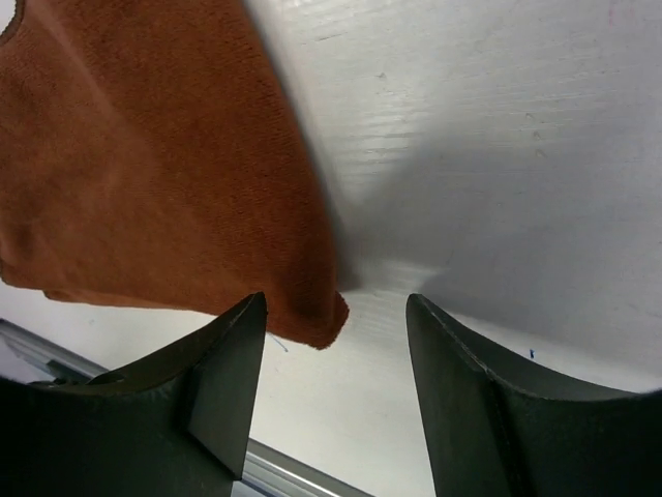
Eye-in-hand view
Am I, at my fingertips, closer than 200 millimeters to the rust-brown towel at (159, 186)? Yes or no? Yes.
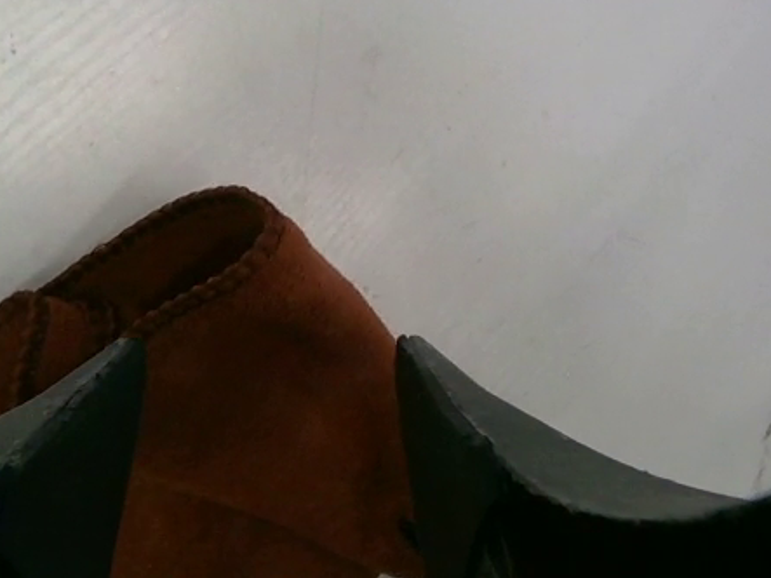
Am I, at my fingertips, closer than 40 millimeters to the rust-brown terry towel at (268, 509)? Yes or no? No.
